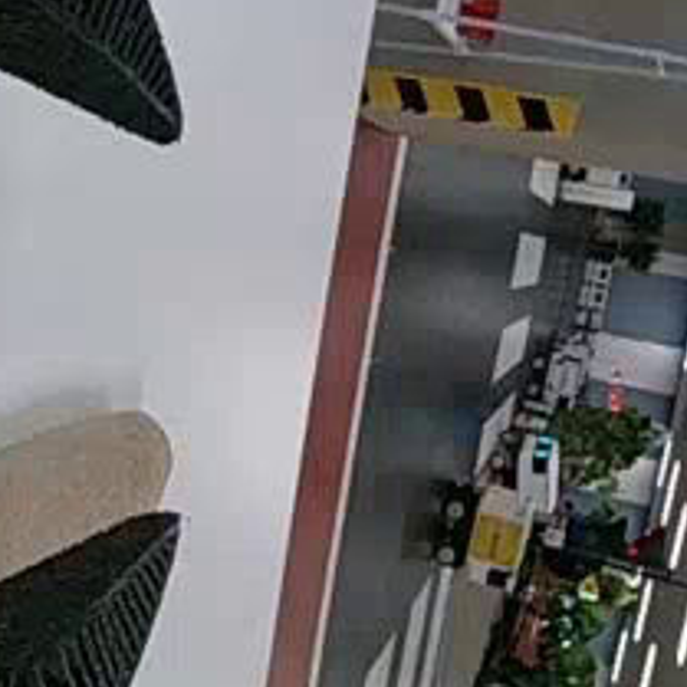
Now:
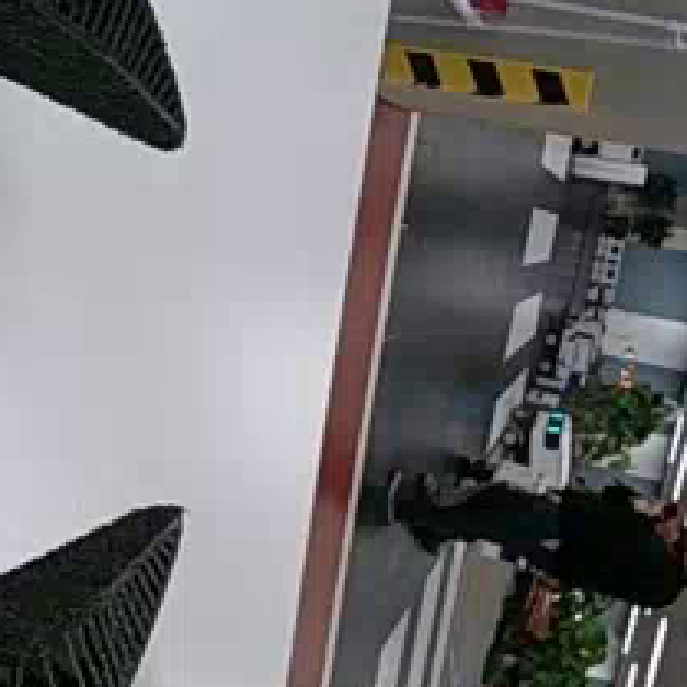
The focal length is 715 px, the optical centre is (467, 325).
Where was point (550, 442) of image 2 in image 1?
[538, 466]
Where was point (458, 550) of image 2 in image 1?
[445, 576]
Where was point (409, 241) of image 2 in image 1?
[396, 267]
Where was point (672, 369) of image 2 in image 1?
[659, 393]
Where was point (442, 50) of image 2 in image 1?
[429, 77]
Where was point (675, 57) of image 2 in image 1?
[659, 85]
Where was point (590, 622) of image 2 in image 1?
[578, 649]
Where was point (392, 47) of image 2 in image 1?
[380, 72]
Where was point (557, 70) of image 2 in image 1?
[542, 97]
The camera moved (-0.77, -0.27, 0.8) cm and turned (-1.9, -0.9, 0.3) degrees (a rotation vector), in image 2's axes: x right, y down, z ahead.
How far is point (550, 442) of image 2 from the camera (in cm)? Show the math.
Same point in image 1: (538, 466)
Lens distortion: small
Corrected for the turn = (538, 466) rotated by (1.9, 0.9, -0.3) degrees = (550, 441)
Shift in y = 441 − 442 = -1 px, too small to triangulate
Estimated depth ≈ 744.8 cm
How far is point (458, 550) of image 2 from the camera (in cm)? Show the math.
Same point in image 1: (445, 576)
Lens distortion: small
Corrected for the turn = (445, 576) rotated by (1.9, 0.9, -0.3) degrees = (458, 550)
Shift in x = 458 − 458 = 0 px, too small to triangulate
Estimated depth ≈ 618.4 cm
